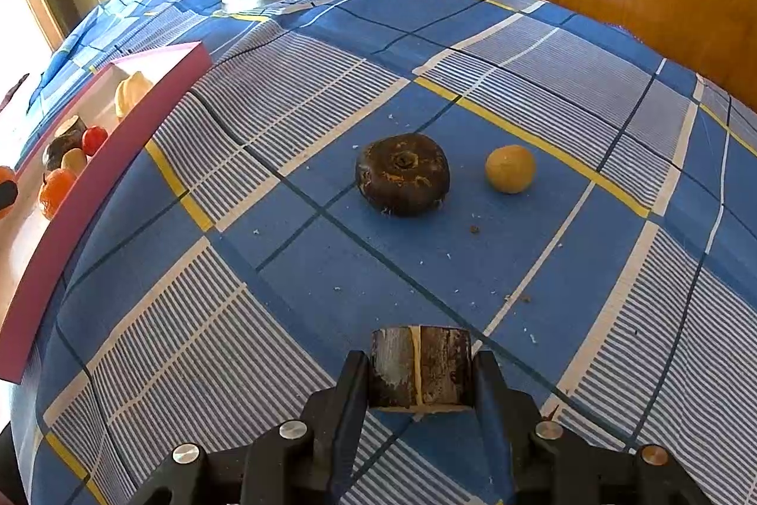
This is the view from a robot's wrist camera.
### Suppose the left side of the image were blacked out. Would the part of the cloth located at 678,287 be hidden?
no

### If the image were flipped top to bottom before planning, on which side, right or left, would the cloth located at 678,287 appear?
right

